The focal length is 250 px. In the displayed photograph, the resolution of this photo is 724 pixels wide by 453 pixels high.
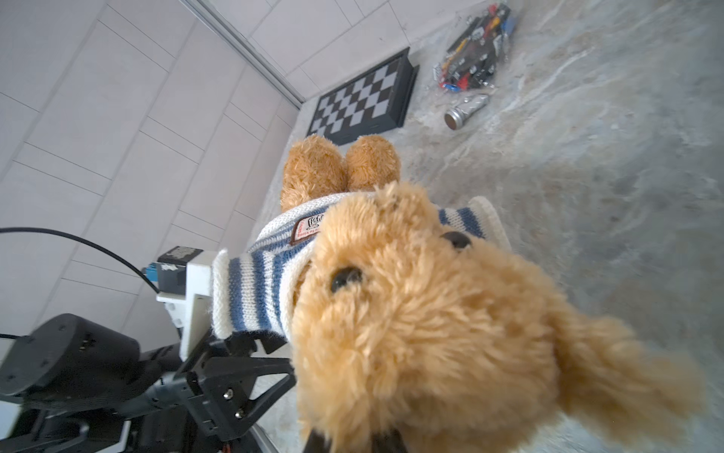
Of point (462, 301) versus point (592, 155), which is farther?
point (592, 155)

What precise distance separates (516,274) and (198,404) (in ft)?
0.803

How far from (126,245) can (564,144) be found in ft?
2.666

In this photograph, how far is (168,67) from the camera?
0.612m

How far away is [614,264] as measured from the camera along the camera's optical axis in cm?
20.8

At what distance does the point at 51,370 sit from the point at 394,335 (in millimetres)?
256

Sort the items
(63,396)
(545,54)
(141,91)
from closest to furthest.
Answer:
(63,396) < (545,54) < (141,91)

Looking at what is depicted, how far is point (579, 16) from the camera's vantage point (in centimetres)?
30.0

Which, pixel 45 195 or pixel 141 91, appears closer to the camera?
pixel 45 195

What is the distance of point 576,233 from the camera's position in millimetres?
231

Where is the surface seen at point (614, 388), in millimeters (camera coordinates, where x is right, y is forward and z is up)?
(70, 67, -35)

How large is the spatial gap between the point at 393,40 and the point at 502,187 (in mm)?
440

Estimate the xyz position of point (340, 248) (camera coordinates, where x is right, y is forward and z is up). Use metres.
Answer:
(-0.003, 0.080, -0.002)

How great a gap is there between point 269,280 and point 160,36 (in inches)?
30.78

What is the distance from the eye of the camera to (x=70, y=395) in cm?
19.7

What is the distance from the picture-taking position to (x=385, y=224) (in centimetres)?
8.0

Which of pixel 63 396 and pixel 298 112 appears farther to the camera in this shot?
pixel 298 112

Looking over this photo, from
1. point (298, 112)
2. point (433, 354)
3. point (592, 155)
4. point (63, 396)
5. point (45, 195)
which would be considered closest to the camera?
point (433, 354)

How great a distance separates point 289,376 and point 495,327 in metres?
0.194

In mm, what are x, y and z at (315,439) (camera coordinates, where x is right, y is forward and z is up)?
(-8, 64, -46)

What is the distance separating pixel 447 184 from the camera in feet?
1.111

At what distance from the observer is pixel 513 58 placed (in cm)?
33.8

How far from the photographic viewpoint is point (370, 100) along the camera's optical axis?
465mm
